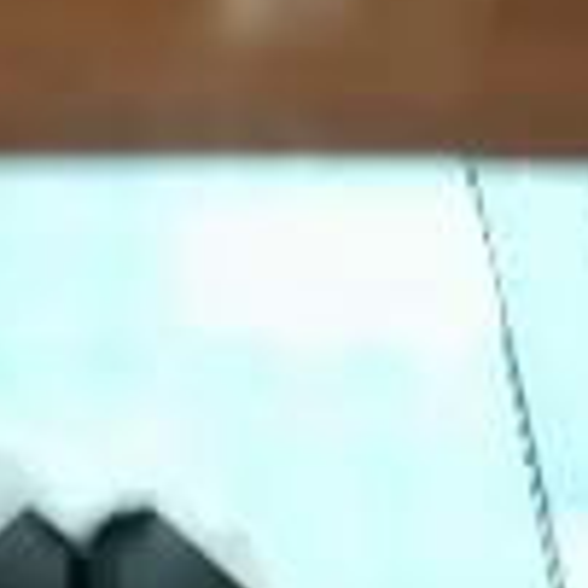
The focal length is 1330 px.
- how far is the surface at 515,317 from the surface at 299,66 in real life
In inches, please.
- 6.8 inches
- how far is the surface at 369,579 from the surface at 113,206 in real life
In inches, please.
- 8.2 inches
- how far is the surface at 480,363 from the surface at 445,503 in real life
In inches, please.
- 2.8 inches
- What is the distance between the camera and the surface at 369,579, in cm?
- 54.2 centimeters
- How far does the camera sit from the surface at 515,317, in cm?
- 62.6 centimeters
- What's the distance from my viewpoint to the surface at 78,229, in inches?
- 24.2 inches
